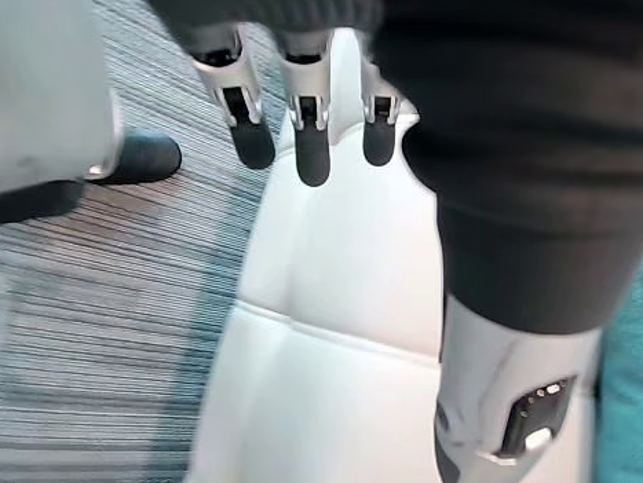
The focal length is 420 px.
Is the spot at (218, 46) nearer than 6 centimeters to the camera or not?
No
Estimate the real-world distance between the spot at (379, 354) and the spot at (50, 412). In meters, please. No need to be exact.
~0.46 meters
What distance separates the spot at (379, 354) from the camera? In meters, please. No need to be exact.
~0.31 meters
